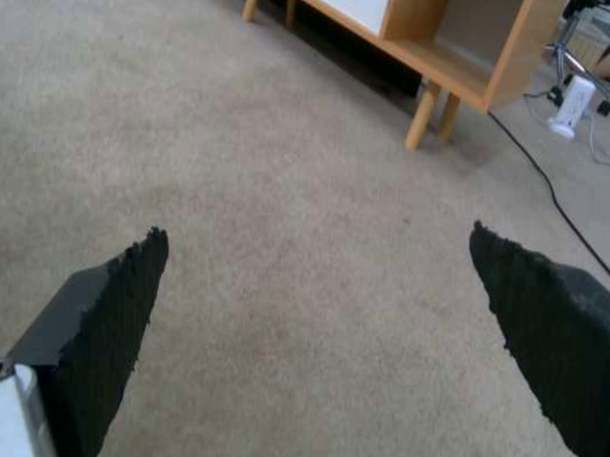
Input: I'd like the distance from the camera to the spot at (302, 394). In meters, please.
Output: approximately 0.419 m
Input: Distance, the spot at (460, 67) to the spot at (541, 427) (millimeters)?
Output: approximately 694 mm
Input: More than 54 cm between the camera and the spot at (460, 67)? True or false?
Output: true
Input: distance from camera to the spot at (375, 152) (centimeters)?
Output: approximately 89.1 cm
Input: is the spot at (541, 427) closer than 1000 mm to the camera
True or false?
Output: true
